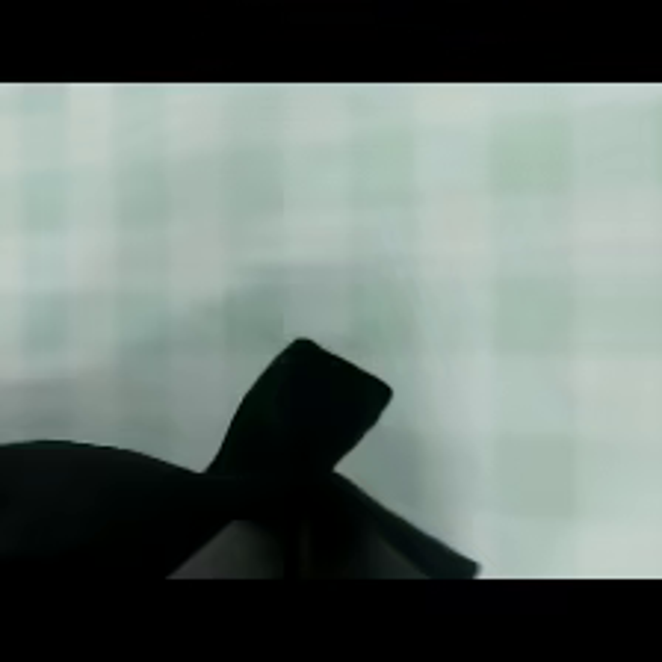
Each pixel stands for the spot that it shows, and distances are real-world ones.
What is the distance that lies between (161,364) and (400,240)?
17.2 cm

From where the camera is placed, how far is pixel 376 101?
380 millimetres

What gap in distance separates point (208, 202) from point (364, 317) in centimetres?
12.3

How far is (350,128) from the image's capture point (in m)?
0.385

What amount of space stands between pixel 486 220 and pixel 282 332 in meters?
0.131

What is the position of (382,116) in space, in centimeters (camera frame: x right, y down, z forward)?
(5.3, -14.0, 37.9)

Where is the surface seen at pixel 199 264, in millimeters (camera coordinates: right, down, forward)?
(-55, -65, 424)

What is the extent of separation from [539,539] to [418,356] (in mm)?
113

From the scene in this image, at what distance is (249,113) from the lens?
0.409m

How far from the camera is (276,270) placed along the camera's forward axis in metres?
0.404

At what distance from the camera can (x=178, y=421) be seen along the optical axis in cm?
43.6

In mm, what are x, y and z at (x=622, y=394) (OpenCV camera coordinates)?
(165, 13, 336)

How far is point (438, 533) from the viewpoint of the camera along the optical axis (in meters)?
0.369

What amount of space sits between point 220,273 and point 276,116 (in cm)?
9.9

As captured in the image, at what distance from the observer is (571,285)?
13.57 inches

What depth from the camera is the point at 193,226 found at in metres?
0.424

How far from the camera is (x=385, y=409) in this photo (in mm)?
381

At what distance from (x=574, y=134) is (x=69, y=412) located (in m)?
0.354
